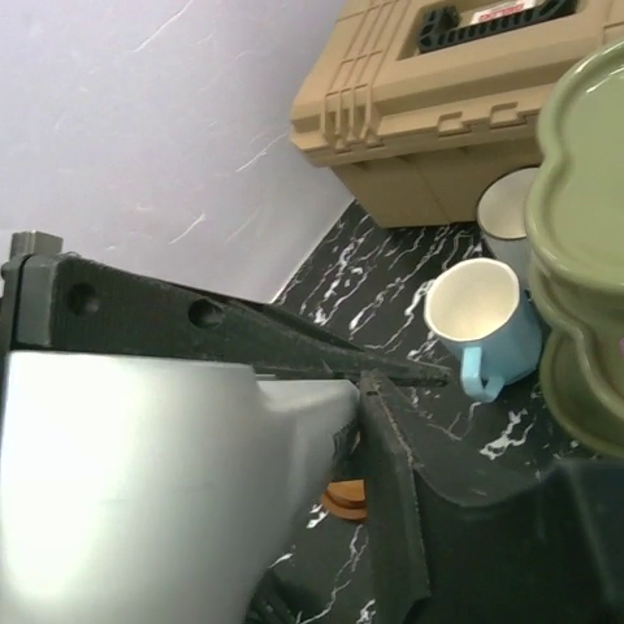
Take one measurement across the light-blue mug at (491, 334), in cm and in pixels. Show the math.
True size ≈ 11.7 cm
Opposite edges: (453, 267), (517, 380)
Size in the image = √((517 − 453)² + (380 − 267)²) = 130 px
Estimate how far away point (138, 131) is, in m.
0.65
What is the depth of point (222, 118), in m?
0.70
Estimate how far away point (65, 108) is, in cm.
59.5
